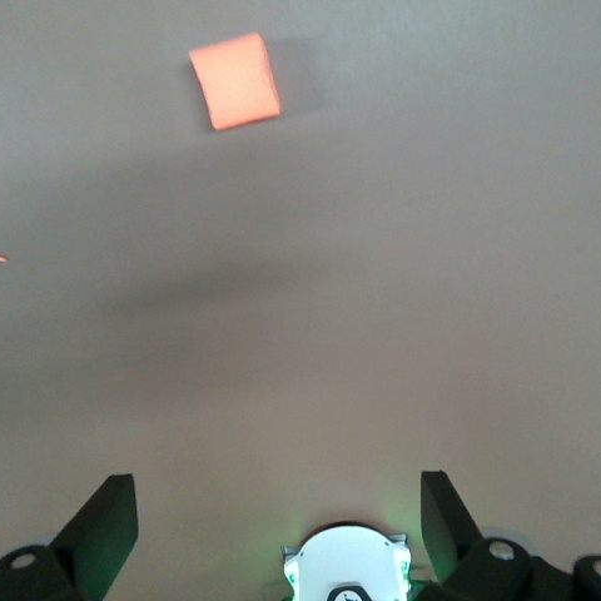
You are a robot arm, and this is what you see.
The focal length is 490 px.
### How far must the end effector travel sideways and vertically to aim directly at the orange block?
5.4 centimeters to the left, 23.1 centimeters up

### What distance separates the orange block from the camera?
42.4 centimeters

